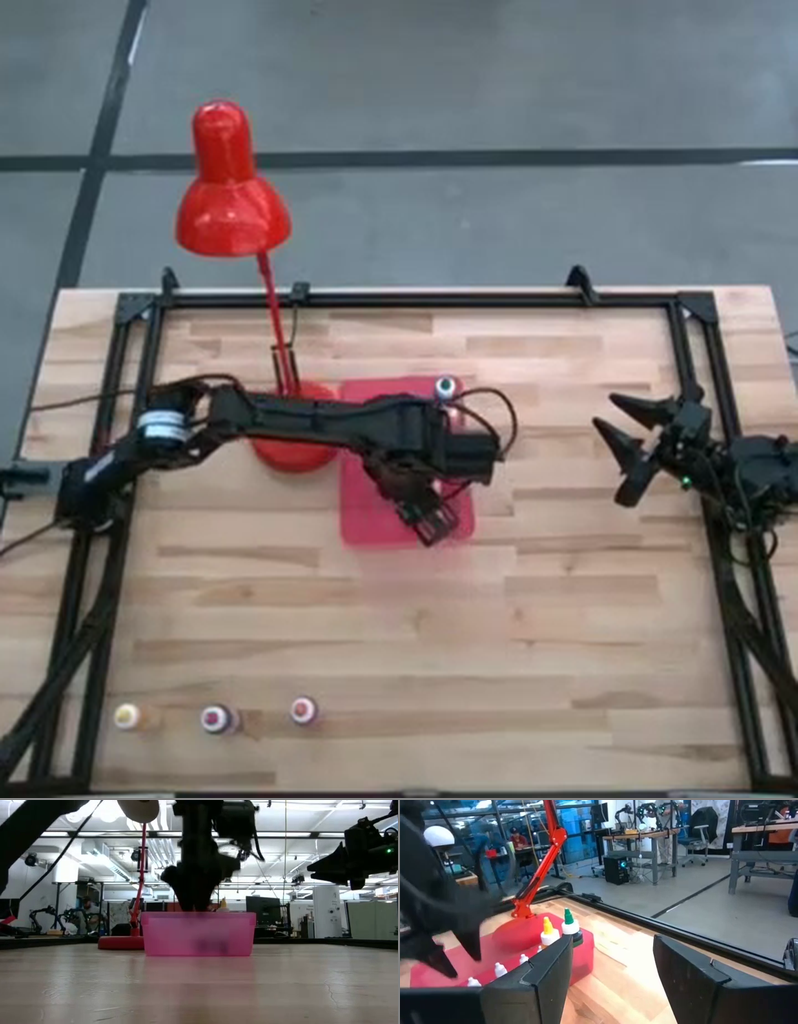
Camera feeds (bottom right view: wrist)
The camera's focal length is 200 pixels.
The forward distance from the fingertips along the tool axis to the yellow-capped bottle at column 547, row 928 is 17.6 cm.
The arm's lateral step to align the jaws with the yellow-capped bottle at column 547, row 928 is 8.5 cm left.
